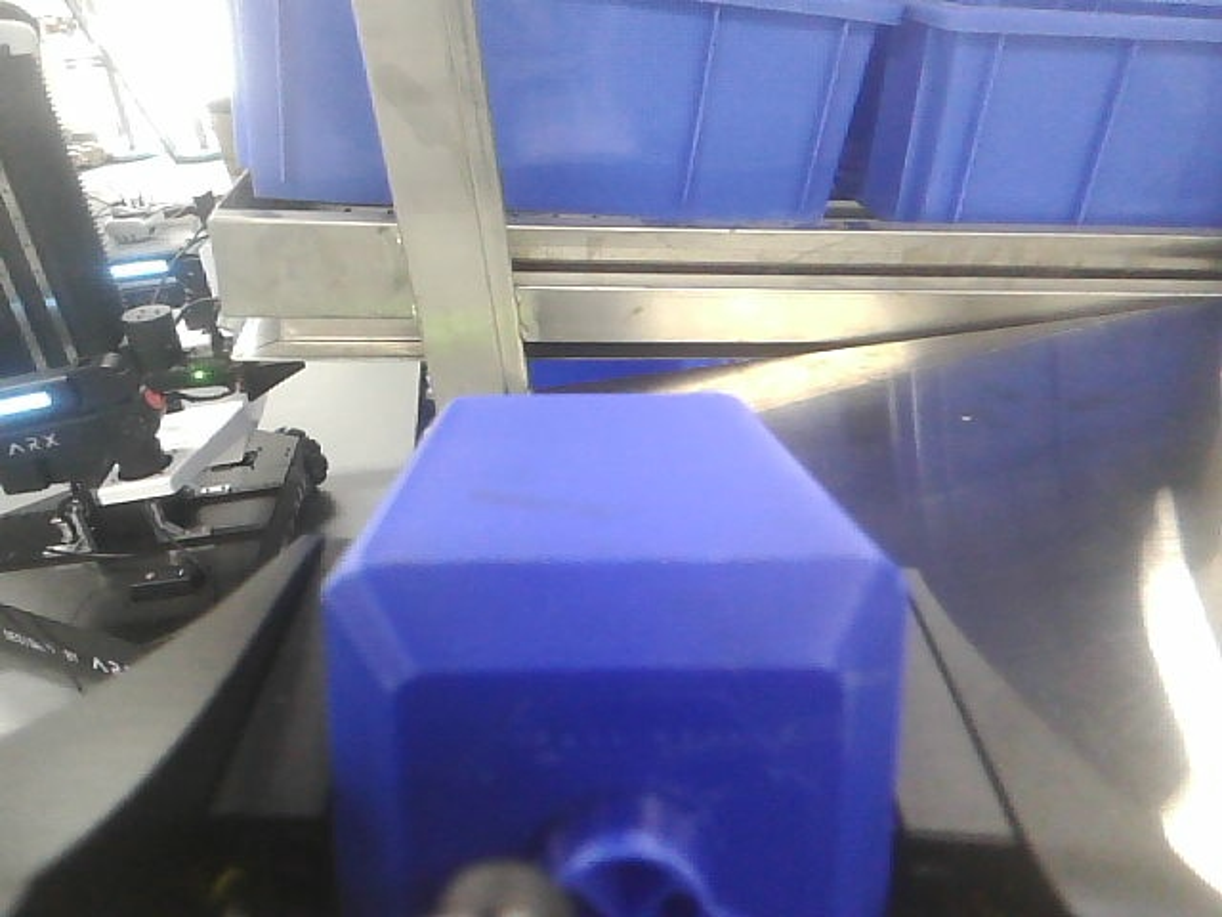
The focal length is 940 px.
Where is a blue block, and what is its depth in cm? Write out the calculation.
Position in the image: (617, 635)
Edges: (329, 656), (900, 656)
Size in the image = 900 - 329 = 571 px
Real size ≈ 4.2 cm
Depth = focal length · real size / size in the image = 940 · 4.2 / 571 = 6.9 cm
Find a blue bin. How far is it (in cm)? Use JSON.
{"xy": [1028, 113], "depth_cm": 68.1}
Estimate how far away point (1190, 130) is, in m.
0.696
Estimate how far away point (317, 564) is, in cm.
11.4
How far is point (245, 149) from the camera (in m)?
0.632
